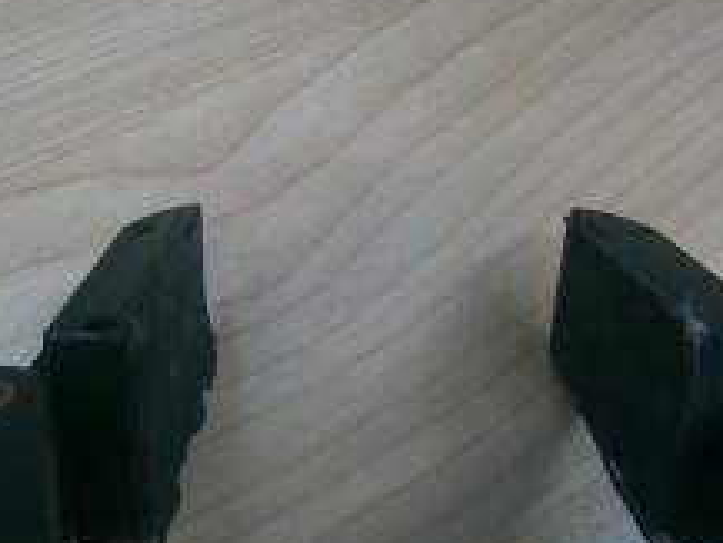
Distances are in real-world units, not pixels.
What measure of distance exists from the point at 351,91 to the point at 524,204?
0.038 m

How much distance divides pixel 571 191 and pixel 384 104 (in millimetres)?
37

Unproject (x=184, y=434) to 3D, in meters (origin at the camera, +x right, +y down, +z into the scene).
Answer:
(-0.021, 0.019, 0.085)

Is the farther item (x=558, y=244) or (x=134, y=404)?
(x=558, y=244)

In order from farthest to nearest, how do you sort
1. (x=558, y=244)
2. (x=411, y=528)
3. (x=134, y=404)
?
(x=558, y=244) → (x=411, y=528) → (x=134, y=404)

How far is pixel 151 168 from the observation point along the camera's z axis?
124 mm

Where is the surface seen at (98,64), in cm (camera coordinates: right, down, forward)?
(-5.0, -3.9, 13.3)

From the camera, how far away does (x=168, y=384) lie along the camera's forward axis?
0.261 ft

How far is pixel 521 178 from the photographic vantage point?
128 mm

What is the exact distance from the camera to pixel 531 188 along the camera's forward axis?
0.128 metres

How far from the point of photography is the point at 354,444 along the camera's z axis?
0.107m

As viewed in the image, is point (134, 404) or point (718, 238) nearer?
point (134, 404)

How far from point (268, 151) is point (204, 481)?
0.057 m

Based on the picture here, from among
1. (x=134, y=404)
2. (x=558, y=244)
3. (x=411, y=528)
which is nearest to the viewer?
(x=134, y=404)

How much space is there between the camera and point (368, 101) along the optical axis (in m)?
0.134

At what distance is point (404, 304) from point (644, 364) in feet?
0.153

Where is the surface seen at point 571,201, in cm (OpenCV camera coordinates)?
(3.6, -1.2, 12.7)

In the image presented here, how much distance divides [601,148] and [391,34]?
0.045 metres

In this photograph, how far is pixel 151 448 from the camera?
74 mm

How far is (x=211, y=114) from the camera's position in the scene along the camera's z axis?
13.0 cm

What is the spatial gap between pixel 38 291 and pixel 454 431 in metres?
0.069

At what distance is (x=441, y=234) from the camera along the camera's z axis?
0.123m
